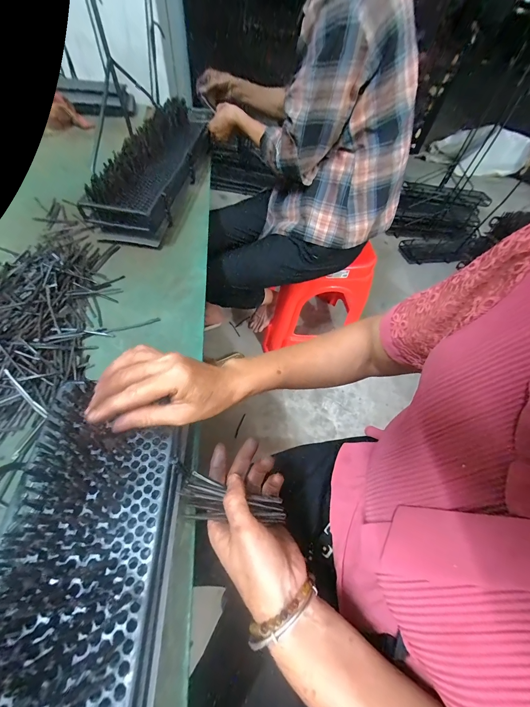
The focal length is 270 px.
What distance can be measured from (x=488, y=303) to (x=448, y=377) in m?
0.062

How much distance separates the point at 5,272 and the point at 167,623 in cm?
60.0

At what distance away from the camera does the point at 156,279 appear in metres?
0.558

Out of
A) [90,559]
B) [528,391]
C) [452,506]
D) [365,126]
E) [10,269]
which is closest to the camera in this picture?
[528,391]

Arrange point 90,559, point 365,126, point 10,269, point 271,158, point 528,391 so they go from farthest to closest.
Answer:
point 271,158, point 365,126, point 10,269, point 90,559, point 528,391

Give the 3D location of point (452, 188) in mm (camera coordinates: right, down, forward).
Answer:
(1440, -1263, 2058)

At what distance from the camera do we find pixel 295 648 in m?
0.195

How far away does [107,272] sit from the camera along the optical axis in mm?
541

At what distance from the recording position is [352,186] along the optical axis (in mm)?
629

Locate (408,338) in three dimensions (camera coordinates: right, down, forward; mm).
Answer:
(148, -15, 277)

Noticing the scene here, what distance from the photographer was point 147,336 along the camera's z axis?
0.467 meters

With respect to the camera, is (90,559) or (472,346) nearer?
(472,346)

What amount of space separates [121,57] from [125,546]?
2119 mm

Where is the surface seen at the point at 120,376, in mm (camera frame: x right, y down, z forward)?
(-132, 21, 244)

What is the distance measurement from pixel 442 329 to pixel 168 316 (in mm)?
437

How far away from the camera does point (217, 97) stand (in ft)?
2.613

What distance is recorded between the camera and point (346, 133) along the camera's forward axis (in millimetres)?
572

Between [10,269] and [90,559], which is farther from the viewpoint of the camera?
[10,269]

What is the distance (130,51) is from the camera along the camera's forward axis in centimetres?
135.0

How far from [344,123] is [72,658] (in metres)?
0.847

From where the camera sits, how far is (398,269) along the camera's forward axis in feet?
5.701

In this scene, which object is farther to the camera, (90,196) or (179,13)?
(179,13)

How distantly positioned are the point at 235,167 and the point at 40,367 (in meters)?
1.860
